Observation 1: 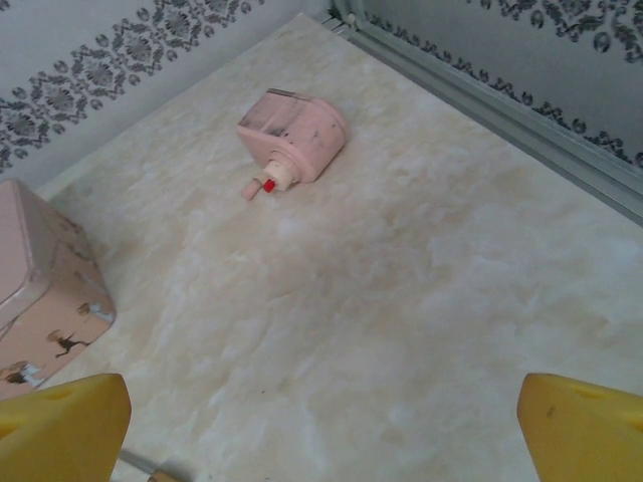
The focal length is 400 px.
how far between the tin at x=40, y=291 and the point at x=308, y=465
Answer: Roughly 23.4 centimeters.
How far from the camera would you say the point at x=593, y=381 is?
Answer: The depth is 21.3 centimeters.
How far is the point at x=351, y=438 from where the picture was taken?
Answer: Depth: 23.8 centimeters.
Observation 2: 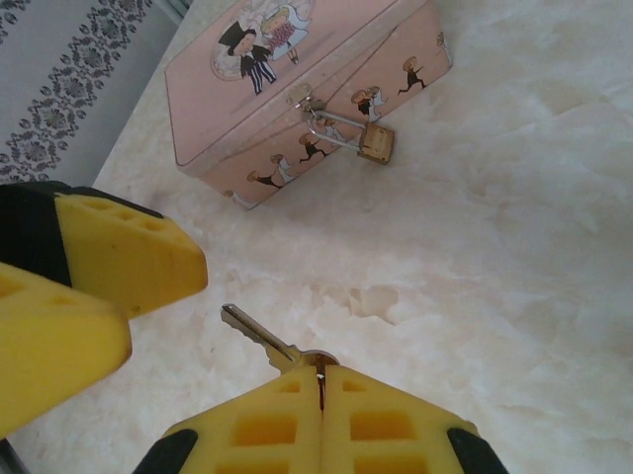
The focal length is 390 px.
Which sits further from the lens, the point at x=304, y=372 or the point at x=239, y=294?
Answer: The point at x=239, y=294 is farther.
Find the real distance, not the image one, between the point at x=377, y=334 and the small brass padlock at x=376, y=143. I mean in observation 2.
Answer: It's about 15.2 centimeters.
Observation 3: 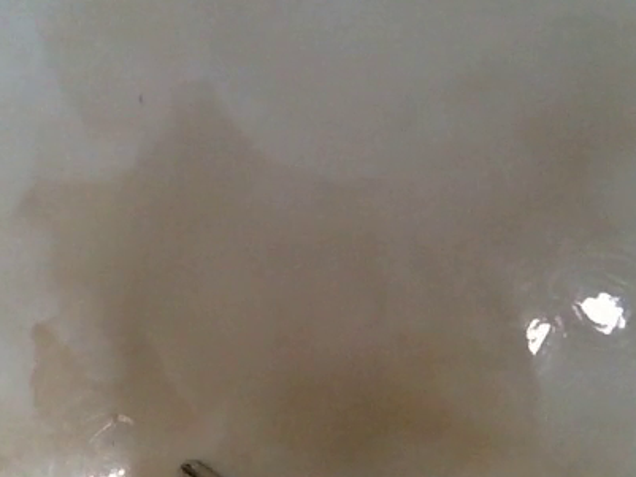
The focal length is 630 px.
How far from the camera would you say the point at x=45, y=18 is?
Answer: Its depth is about 7.3 centimeters.
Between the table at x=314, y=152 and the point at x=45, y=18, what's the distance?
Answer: Estimated: 3.4 centimeters.
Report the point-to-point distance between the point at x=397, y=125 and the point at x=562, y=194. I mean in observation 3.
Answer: About 2.1 centimeters, straight-line.
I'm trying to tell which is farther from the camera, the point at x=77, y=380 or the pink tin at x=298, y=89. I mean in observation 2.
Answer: The pink tin at x=298, y=89 lies farther out.
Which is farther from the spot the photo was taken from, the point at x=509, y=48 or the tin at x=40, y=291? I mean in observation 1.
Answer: It would be the point at x=509, y=48.
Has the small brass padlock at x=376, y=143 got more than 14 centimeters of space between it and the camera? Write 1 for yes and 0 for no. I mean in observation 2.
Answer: 1
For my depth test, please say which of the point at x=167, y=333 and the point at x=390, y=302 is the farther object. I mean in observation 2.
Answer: It would be the point at x=167, y=333.
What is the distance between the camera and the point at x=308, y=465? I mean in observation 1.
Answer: The camera is 23.8 centimeters from the point at x=308, y=465.
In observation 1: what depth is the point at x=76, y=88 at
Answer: About 50.2 centimeters.
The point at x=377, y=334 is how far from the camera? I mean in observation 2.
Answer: Around 27.4 centimeters.
